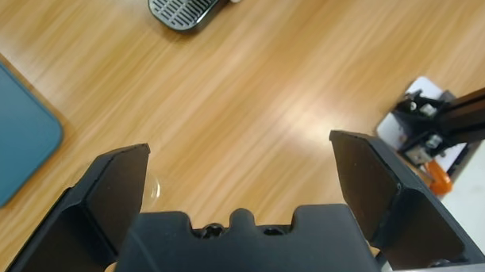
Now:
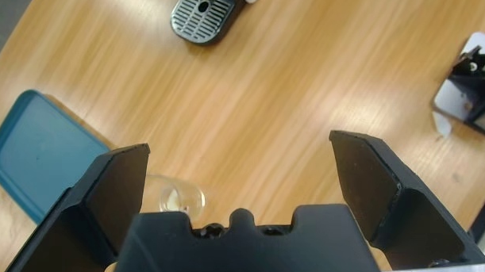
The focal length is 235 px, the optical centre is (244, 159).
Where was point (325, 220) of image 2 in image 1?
on the gripper
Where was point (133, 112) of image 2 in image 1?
[93, 86]
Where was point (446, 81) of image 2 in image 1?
[389, 114]
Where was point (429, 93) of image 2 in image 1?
[373, 122]
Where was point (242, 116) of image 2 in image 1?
[209, 112]
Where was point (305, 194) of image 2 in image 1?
[258, 195]
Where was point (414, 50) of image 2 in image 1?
[369, 82]
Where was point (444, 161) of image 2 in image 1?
hidden
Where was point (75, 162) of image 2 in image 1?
[17, 130]
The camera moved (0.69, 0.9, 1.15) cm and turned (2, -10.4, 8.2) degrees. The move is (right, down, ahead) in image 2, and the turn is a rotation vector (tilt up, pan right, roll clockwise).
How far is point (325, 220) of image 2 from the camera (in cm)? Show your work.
Match in image 1: it moves with the camera, so can't triangulate
Depth ≈ 5.5 cm
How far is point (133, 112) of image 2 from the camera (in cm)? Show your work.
Match in image 1: (93, 86)
Lens distortion: small
Corrected for the turn = (93, 86) rotated by (-2, 10.4, -8.2) degrees = (141, 118)
Shift in x = 141 − 133 = 8 px, too small to triangulate
Depth ≈ 36.7 cm
